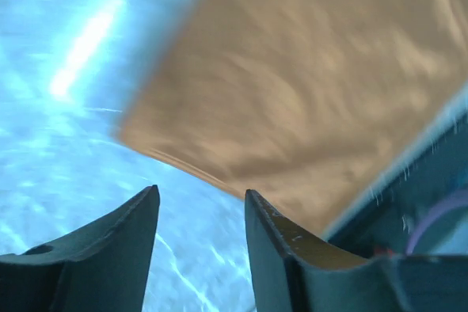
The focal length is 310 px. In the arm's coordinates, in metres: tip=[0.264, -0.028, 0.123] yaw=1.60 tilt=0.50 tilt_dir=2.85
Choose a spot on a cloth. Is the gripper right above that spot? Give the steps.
Cloth: pixel (302, 76)
Going straight down, the gripper lands at: (183, 126)
Gap right in the image ≈ 0.098 m
Gap up in the image ≈ 0.038 m
Image right, in the arm's axes = (cos(yaw), sin(yaw)) = (cos(1.60), sin(1.60)) = (-0.029, 1.000)
Image up, in the arm's axes = (-sin(yaw), cos(yaw)) = (-1.000, -0.029)
Move = gap right * image right + gap up * image up = 0.098 * (-0.029, 1.000) + 0.038 * (-1.000, -0.029) = (-0.041, 0.097) m
Goal = tip + move = (0.264, -0.028) + (-0.041, 0.097) = (0.223, 0.069) m
Distance to move = sqrt((-0.041)^2 + 0.097^2) = 0.105 m
Lined up (within 0.02 m)? 0.105 >= 0.02, so no
